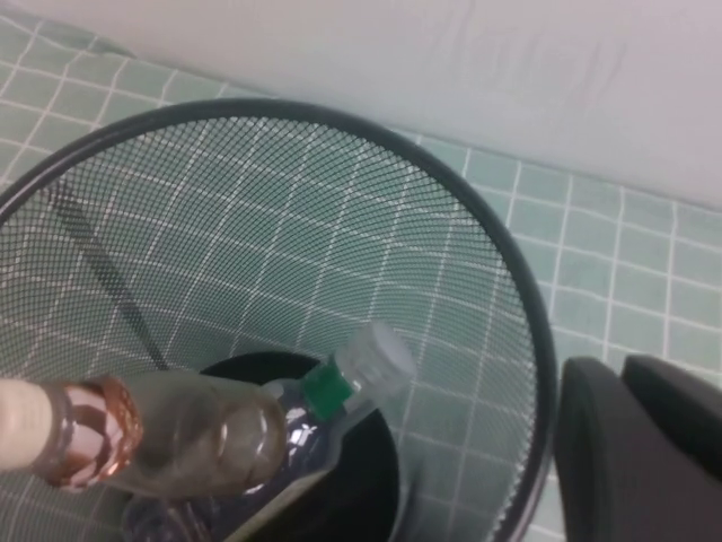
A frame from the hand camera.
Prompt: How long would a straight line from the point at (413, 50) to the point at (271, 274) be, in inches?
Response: 8.7 in.

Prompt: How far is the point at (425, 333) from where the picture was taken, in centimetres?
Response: 57.5 cm.

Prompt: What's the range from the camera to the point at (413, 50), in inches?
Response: 21.7 in.

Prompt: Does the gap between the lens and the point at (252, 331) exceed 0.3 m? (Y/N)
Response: Y.

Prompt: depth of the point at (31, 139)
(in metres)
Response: 0.649 m.

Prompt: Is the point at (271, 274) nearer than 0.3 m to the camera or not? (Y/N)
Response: N.

